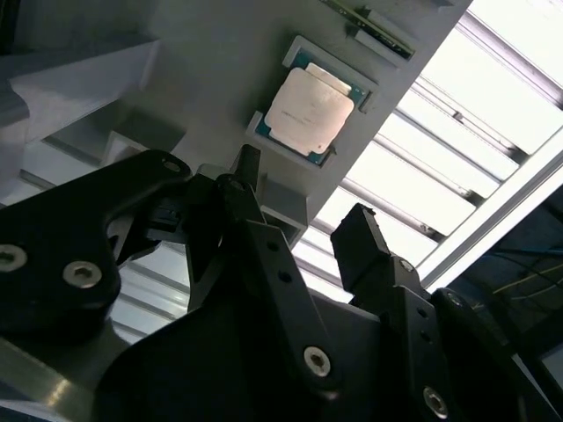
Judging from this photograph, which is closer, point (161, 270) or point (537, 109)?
point (537, 109)

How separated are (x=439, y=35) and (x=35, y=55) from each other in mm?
195

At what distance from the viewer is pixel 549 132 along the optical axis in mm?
229

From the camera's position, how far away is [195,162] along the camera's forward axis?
239 mm

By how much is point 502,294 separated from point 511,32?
1452 mm

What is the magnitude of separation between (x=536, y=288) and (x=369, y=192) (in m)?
1.480

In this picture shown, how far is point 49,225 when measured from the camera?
0.224ft

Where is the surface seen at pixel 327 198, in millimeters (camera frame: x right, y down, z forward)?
(34, -8, 252)

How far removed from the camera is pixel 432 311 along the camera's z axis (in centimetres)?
9.4

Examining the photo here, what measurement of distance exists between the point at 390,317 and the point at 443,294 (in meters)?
0.030

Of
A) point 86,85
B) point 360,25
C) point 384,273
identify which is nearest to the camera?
point 384,273

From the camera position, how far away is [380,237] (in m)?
0.133

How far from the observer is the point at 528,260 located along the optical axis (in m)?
1.276

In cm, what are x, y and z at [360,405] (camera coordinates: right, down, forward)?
(1.5, 3.7, 6.5)

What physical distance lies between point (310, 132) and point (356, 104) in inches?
1.25

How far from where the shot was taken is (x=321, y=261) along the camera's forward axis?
0.948 ft

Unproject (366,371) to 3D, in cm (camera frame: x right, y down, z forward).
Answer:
(1.8, 3.4, 7.3)

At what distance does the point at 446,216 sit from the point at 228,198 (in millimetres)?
214

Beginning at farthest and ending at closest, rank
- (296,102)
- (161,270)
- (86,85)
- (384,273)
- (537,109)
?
(161,270) > (537,109) > (296,102) > (86,85) > (384,273)

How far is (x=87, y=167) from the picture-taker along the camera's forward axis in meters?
0.250

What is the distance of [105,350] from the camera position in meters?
0.061

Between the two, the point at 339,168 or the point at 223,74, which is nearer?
the point at 223,74

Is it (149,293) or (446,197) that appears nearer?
(446,197)
